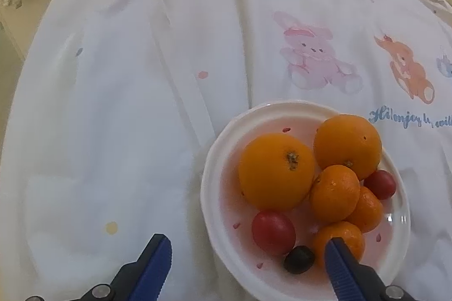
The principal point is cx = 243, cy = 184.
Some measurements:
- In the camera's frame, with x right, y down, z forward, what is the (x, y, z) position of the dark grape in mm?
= (40, 65, 184)
